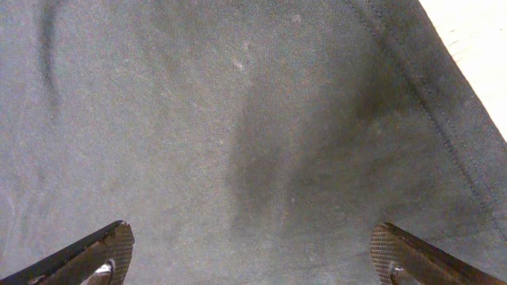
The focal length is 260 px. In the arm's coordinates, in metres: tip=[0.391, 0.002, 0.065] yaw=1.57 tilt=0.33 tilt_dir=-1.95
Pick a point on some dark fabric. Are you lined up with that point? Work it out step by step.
Dark fabric: at (256, 126)
Going straight down, the gripper lands at: (286, 163)
Error right in the picture ≈ -0.020 m
Error up in the picture ≈ 0.023 m
Picture right, in the arm's axes = (cos(yaw), sin(yaw)) = (cos(1.57), sin(1.57)) = (0.001, 1.000)
Picture up, in the arm's axes = (-sin(yaw), cos(yaw)) = (-1.000, 0.001)
Move = error right × picture right + error up × picture up = -0.020 × (0.001, 1.000) + 0.023 × (-1.000, 0.001) = (-0.023, -0.020) m
New position = tip + move = (0.391, 0.002) + (-0.023, -0.020) = (0.368, -0.018) m
Distance to move = √((-0.023)² + (-0.020)²) = 0.030 m
Lined up (within 0.02 m)? 0.030 ≥ 0.02, so no
